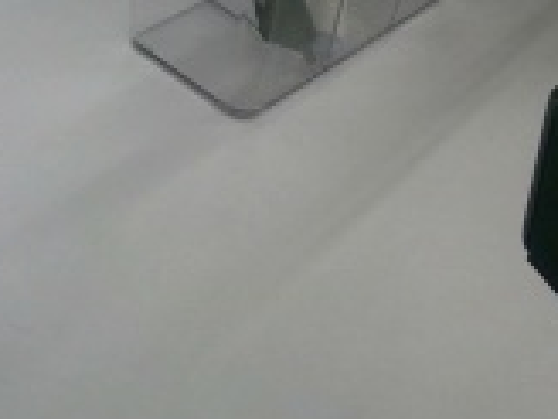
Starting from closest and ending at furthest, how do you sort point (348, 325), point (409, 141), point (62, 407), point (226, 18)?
point (62, 407) → point (348, 325) → point (226, 18) → point (409, 141)

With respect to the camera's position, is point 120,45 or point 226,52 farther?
point 120,45

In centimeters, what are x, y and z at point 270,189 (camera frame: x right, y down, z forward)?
(-0.3, -0.6, 22.6)

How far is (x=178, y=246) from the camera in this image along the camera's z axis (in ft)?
0.67

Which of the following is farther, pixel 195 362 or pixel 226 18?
pixel 226 18

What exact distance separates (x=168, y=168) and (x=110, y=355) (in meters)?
0.07

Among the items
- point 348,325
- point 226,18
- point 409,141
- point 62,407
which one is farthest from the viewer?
point 409,141

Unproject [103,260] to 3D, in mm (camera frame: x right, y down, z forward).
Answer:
(-48, 14, 198)

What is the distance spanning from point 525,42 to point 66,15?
181 mm

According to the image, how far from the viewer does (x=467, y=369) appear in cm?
19.4

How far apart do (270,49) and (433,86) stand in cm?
7.3

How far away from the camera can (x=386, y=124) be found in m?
0.25

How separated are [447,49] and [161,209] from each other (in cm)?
14.0

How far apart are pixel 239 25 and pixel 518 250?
0.11m

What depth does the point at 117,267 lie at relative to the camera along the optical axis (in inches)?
7.78

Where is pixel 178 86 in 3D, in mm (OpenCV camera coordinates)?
(-35, -42, 251)

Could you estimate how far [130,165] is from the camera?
0.732ft

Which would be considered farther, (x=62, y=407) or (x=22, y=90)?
(x=22, y=90)

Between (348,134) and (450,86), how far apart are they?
0.166ft

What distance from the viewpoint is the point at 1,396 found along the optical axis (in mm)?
168

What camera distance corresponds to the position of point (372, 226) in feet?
0.73

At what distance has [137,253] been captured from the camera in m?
0.20

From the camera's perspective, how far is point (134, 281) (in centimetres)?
19.6
